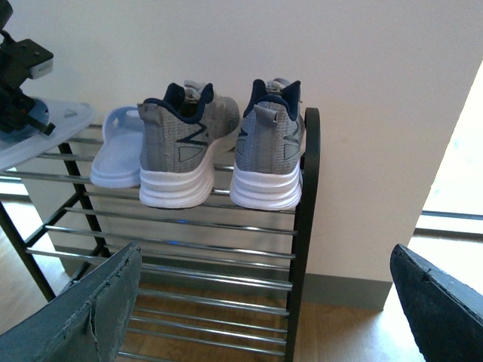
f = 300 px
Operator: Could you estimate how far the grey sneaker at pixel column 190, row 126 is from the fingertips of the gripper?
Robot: 24.0 centimeters.
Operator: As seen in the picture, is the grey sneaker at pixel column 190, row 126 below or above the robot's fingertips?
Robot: Above.
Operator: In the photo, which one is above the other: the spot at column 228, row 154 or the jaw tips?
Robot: The spot at column 228, row 154.
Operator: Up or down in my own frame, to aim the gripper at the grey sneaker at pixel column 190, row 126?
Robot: Down.
